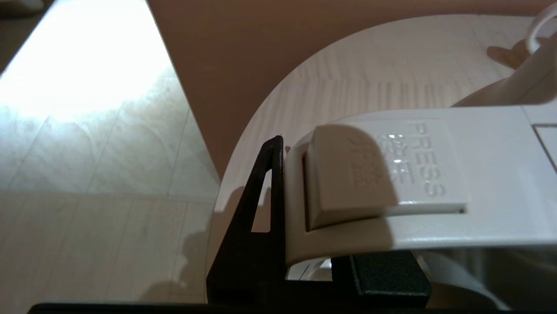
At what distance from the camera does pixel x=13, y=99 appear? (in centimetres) 140.0 centimetres
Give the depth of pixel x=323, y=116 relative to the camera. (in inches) 11.5 inches
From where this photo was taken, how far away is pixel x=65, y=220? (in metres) 1.096 metres
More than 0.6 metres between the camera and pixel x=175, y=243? Yes
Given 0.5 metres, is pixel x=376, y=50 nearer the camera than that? Yes
